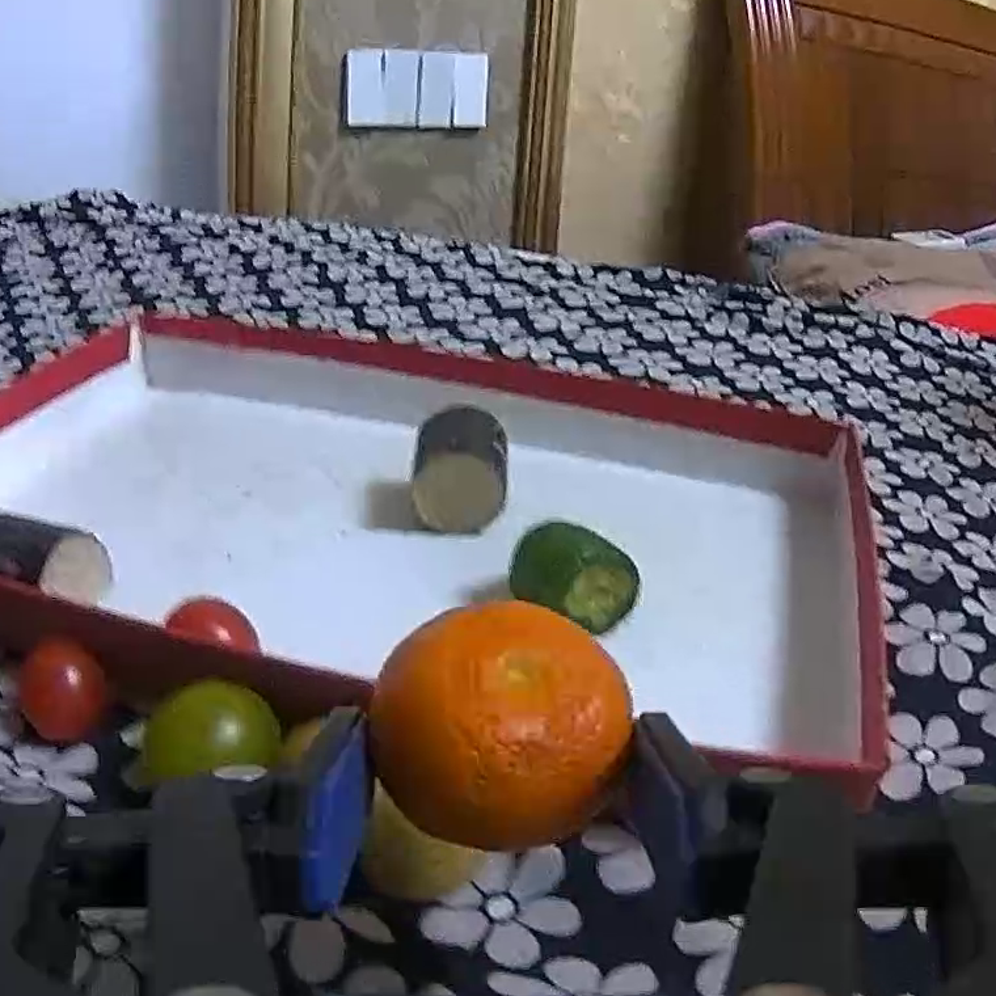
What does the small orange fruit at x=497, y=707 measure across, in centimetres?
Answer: 3.8
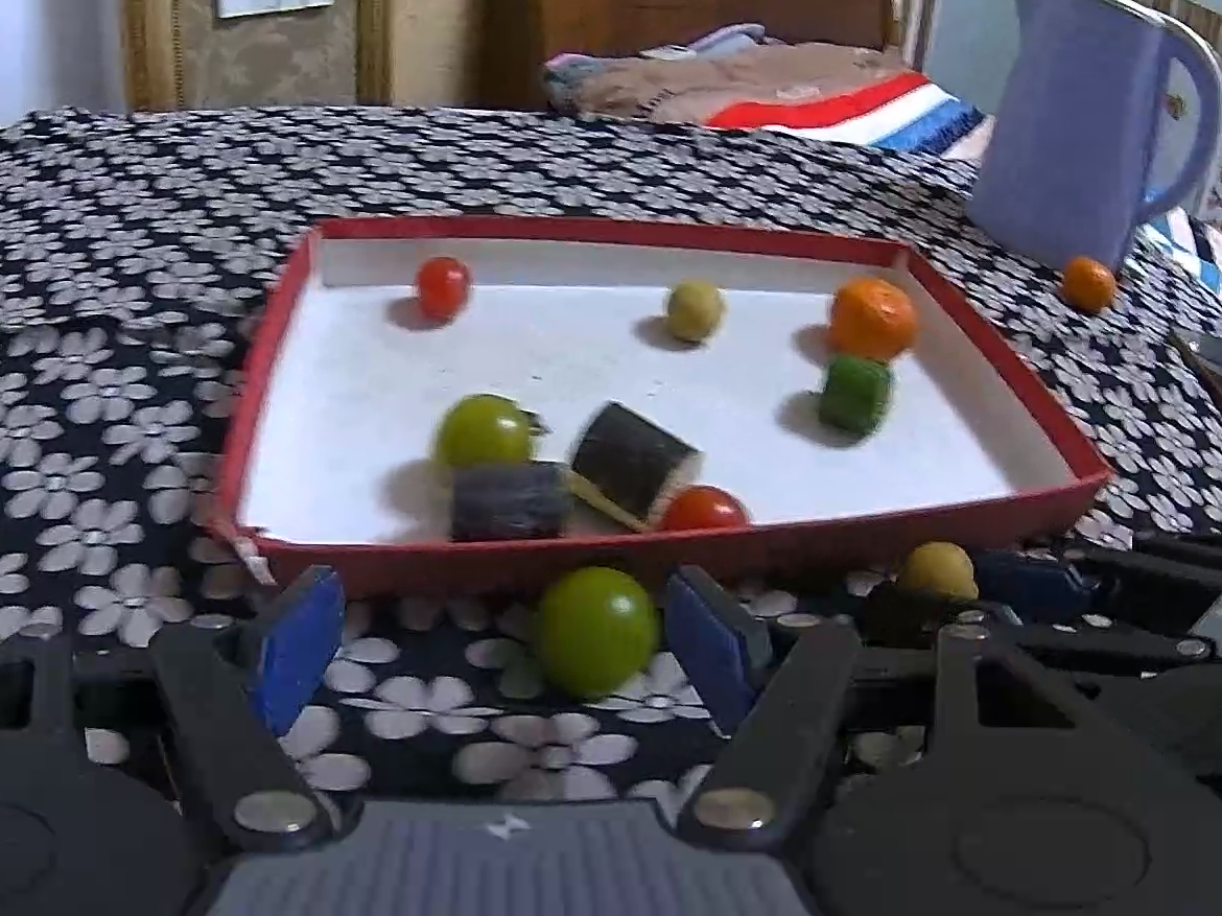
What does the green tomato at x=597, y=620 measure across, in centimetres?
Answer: 3.4
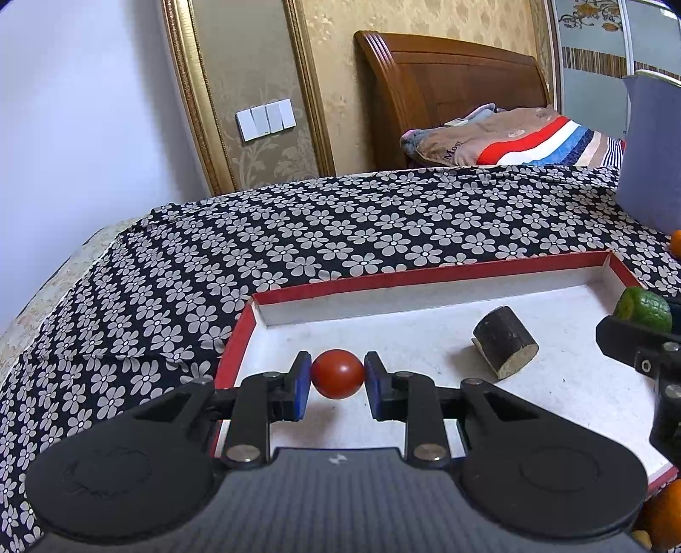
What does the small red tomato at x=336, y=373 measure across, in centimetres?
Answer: 2.3
